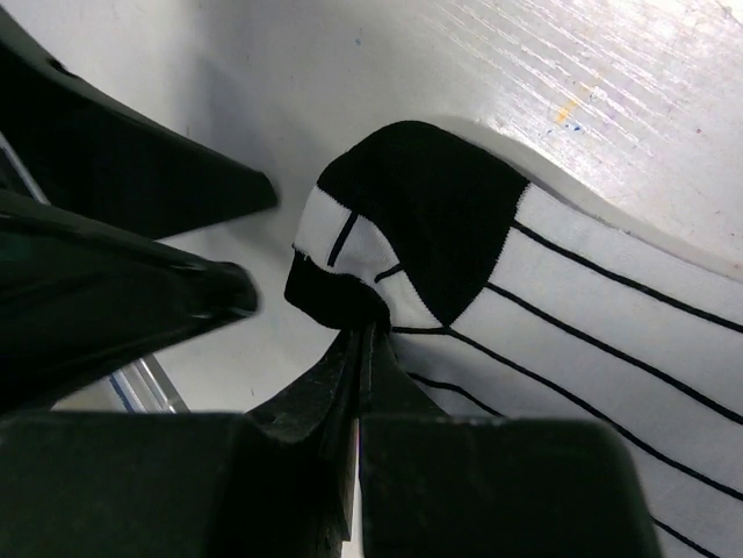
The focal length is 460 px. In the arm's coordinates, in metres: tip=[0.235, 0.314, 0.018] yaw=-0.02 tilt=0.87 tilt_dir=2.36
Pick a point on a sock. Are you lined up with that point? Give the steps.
Sock: at (525, 308)
Where the gripper would land if it went straight down: (380, 326)
Gap right in the picture: about 0.053 m
Gap up in the picture: about 0.023 m
Picture right, in the arm's axes = (cos(yaw), sin(yaw)) = (cos(-0.02), sin(-0.02)) = (1.000, -0.020)
Picture up, in the arm's axes = (-sin(yaw), cos(yaw)) = (0.020, 1.000)
Move = gap right * picture right + gap up * picture up = 0.053 * (1.000, -0.020) + 0.023 * (0.020, 1.000) = (0.053, 0.022) m
Target = tip + move = (0.235, 0.314) + (0.053, 0.022) = (0.288, 0.336) m
Length of the move = sqrt(0.053^2 + 0.022^2) = 0.057 m
Lined up (within 0.02 m)? 0.057 >= 0.02, so no
